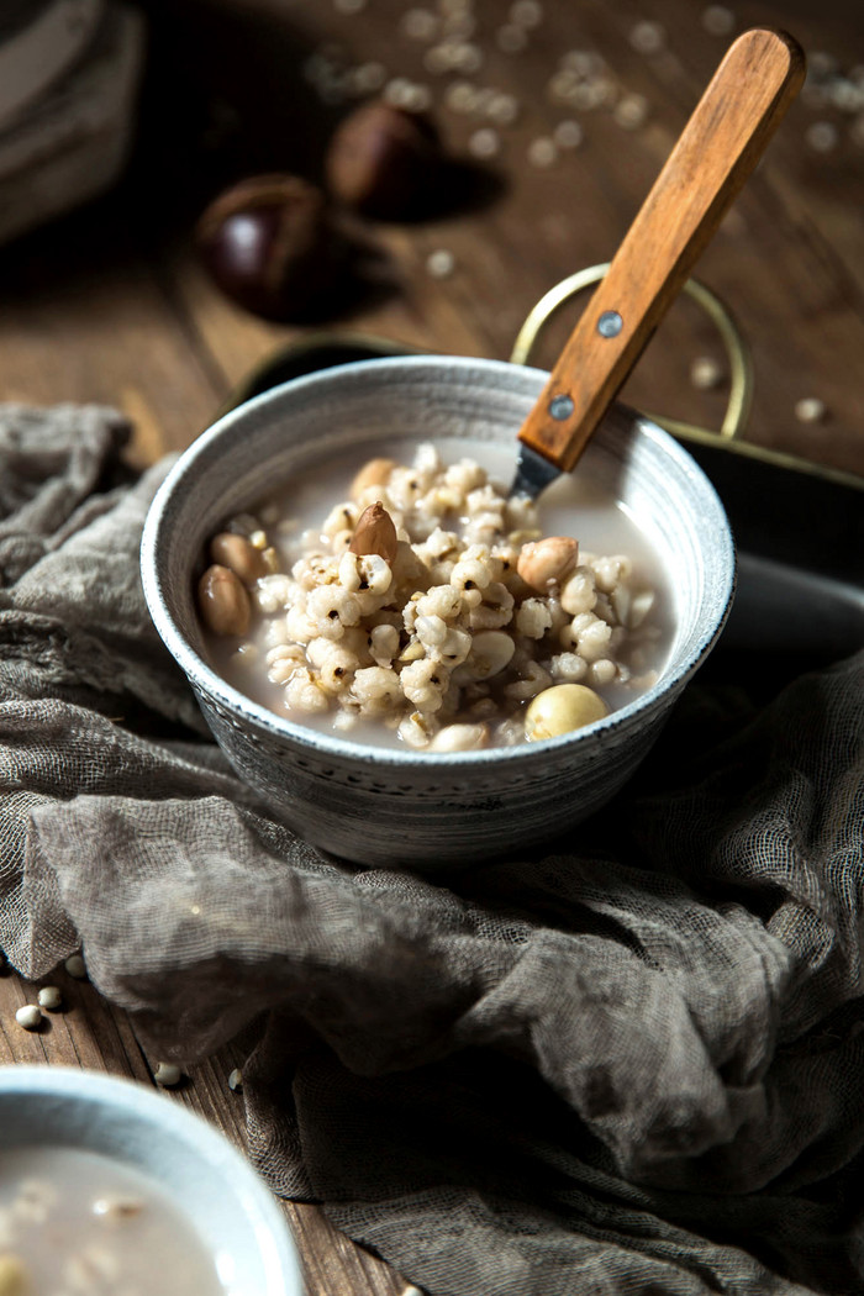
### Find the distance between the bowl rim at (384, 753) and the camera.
Approx. 36.5 cm.

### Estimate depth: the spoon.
Approx. 41.2 cm.

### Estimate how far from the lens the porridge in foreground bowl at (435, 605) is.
Approx. 38.1 cm.

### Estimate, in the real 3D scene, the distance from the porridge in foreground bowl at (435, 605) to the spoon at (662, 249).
Approx. 9.1 cm.

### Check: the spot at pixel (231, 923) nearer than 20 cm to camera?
No.

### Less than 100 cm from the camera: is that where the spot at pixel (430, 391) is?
Yes.

